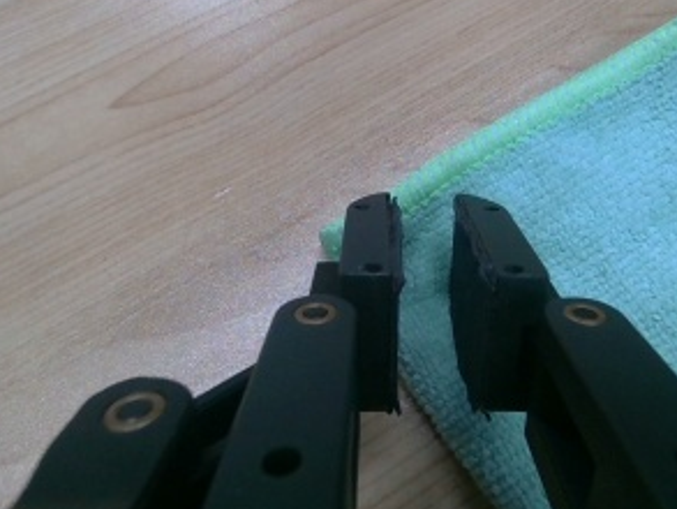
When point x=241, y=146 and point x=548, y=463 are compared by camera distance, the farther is point x=241, y=146.
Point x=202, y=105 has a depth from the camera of thirteen centimetres.
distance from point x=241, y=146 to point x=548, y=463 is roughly ten centimetres
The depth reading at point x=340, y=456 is five centimetres.
